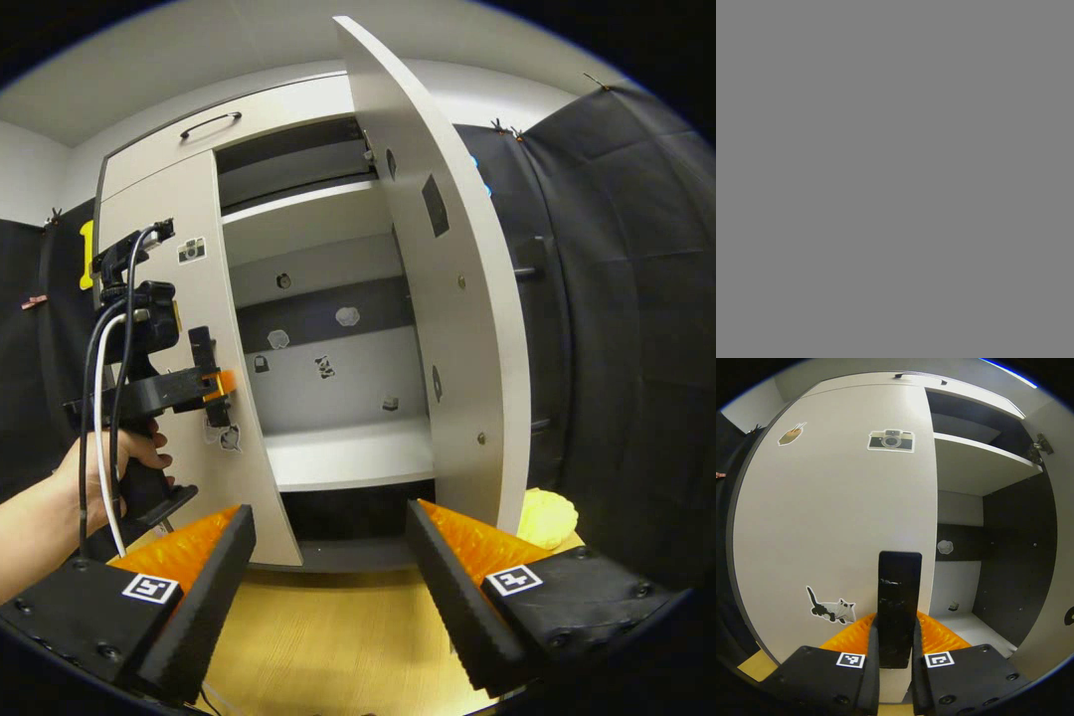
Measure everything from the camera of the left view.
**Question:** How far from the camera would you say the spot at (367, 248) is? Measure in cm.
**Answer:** 45.8cm or so.

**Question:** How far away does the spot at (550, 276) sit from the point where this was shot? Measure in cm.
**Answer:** I'd say 55.1cm.

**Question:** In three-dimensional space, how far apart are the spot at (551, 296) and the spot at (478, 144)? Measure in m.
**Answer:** About 0.429m.

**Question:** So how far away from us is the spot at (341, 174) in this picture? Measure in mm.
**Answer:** I'd say 451mm.

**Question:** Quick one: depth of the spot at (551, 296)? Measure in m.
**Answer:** About 0.554m.

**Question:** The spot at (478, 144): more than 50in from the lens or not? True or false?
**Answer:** False

